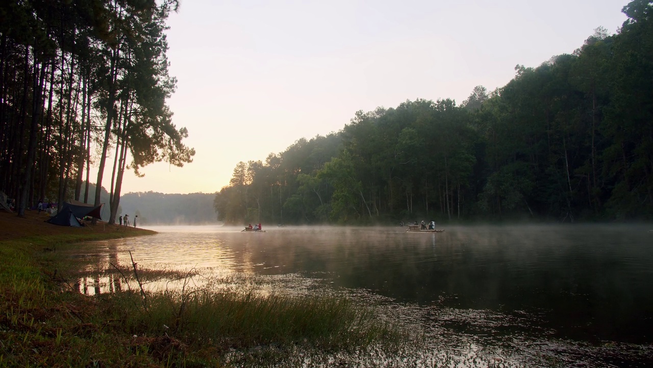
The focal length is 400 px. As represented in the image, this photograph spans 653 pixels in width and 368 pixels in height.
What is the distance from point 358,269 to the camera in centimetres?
1759

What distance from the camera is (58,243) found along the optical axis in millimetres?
25094

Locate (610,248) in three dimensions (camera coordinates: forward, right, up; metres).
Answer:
(23.20, 16.30, -3.71)

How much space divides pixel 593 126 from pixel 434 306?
58839 mm

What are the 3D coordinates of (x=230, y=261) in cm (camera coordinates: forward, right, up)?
(2094, -496, -403)

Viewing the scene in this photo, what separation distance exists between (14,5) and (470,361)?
71.1 feet

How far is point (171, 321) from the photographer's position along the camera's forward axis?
7219 millimetres

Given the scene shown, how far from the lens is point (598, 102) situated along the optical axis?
58.5 meters

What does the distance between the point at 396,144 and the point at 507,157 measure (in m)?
18.9

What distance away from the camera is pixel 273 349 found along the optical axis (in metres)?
6.89

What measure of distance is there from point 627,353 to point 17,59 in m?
44.4

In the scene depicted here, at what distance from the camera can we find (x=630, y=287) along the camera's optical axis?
12320mm

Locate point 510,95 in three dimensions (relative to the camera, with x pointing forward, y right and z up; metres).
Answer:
(67.50, 30.81, 14.79)

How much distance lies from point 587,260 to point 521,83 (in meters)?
54.6

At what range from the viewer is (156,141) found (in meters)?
46.0

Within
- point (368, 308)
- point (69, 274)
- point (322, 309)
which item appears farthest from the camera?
point (69, 274)

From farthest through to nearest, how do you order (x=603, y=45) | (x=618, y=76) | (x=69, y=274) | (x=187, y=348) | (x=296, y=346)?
(x=603, y=45), (x=618, y=76), (x=69, y=274), (x=296, y=346), (x=187, y=348)

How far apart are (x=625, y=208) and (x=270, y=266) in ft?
160

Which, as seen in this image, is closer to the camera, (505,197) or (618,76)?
(618,76)

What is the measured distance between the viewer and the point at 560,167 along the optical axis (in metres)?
62.7

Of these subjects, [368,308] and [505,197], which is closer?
[368,308]

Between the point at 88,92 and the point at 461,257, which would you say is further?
the point at 88,92

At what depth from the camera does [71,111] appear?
40844mm
